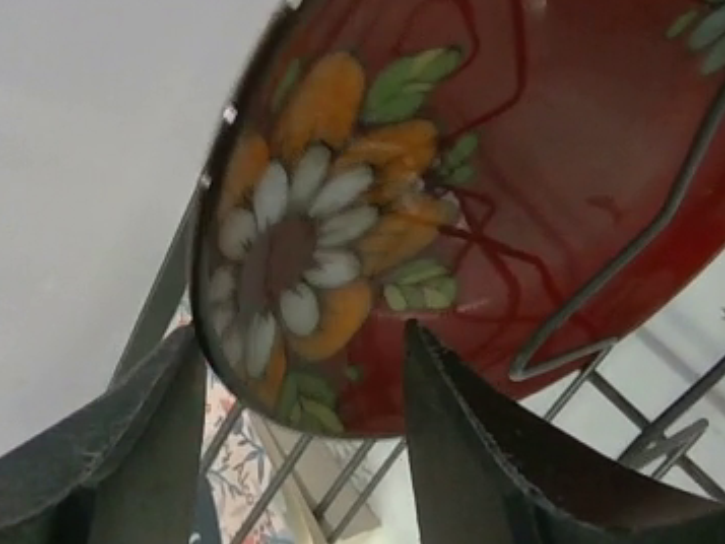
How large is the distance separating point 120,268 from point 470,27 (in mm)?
256

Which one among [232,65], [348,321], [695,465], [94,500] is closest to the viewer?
[94,500]

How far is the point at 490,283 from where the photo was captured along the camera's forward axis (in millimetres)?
180

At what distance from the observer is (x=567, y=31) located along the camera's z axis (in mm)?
141

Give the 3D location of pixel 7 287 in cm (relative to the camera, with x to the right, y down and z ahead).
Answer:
(-14.5, 0.6, 31.4)

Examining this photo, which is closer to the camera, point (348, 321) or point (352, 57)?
point (352, 57)

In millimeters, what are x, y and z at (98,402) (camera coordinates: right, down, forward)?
(-35, 17, 104)

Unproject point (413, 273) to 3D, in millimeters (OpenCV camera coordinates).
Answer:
(10, 0, 169)

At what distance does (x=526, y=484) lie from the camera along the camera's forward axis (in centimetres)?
7.9

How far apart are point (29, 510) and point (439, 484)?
5.0 cm

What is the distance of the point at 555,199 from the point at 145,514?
11.5 centimetres

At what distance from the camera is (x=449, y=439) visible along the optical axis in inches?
3.76

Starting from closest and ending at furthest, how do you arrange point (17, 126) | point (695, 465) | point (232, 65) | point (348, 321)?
1. point (348, 321)
2. point (695, 465)
3. point (17, 126)
4. point (232, 65)

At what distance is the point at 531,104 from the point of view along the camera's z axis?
15.0cm

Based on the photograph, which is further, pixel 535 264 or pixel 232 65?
pixel 232 65

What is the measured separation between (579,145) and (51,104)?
178 millimetres

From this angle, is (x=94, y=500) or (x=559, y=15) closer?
(x=94, y=500)

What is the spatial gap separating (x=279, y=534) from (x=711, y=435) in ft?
0.488

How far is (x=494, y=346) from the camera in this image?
19.1 centimetres

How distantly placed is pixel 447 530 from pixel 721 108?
0.405ft

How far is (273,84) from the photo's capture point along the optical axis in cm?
10.9

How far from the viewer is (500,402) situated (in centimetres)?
10.5

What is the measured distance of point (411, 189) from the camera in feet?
0.497
